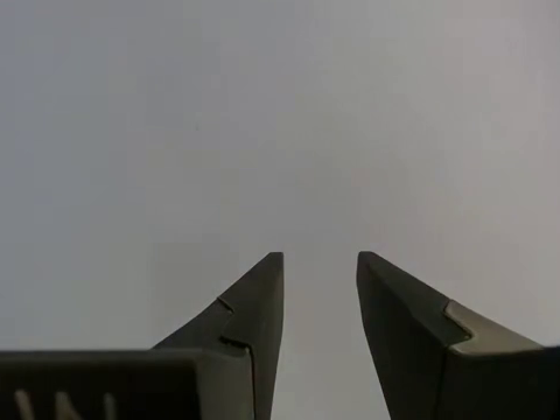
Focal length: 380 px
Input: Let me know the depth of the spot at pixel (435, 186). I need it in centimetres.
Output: Approx. 20.5 cm.
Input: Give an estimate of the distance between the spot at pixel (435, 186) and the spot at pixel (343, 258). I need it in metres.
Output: Approx. 0.065 m.
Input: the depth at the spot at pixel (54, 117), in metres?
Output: Approx. 0.187 m.
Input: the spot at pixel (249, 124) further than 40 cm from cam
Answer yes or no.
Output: No.
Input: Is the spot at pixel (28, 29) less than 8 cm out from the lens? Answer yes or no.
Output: No.
